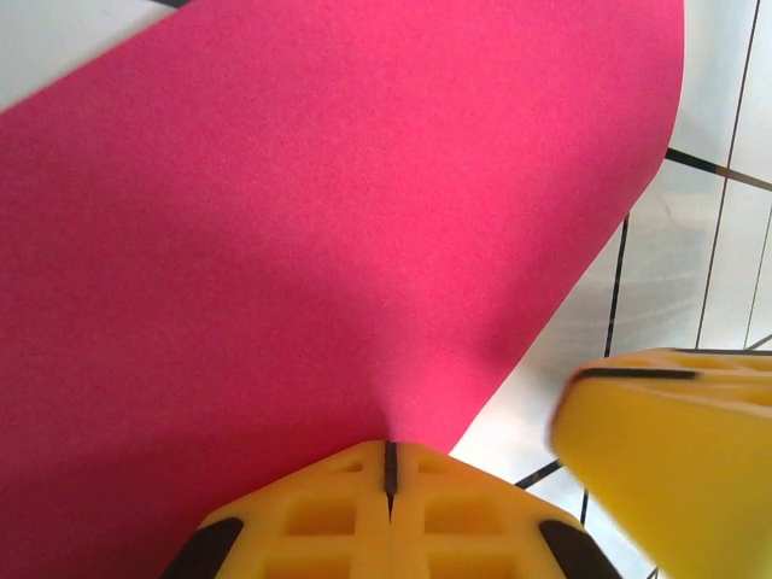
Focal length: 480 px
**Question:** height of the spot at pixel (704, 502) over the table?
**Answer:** 2.0in

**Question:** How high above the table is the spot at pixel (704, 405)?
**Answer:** 1.9in

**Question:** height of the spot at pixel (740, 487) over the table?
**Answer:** 2.1in

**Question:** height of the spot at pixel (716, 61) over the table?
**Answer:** 0.0in

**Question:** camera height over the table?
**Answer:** 2.6in

